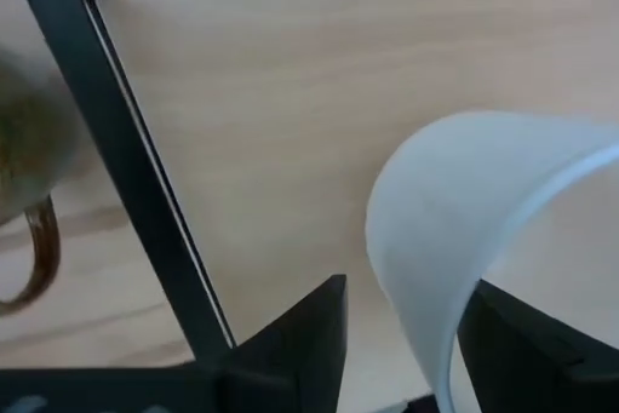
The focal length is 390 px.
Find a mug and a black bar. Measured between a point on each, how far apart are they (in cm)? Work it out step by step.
Mug: at (23, 144), depth ≈ 17.8 cm
Black bar: at (69, 18), depth ≈ 10.2 cm
Offset in the image plane ≈ 8.0 cm
Depth offset = 17.8 - 10.2 = 7.6 cm
Total distance = √(offset in the image plane² + depth offset²) = √(8.0² + 7.6²) = 11.0 cm
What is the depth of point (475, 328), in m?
0.09
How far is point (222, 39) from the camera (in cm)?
13.0
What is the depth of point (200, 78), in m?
0.13
